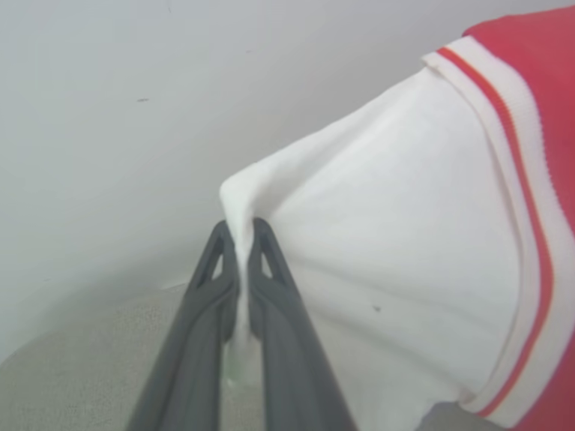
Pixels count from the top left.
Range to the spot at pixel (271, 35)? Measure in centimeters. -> I'd estimate 34.4 centimeters.
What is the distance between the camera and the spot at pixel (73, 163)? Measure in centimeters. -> Close to 40.9 centimeters.
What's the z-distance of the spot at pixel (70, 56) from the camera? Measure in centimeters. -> I'd say 32.2 centimeters.
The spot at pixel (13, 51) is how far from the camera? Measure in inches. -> That's 12.1 inches.
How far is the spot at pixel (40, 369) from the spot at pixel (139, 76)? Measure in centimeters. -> That's roughly 31.0 centimeters.
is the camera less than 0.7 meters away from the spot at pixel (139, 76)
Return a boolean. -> True
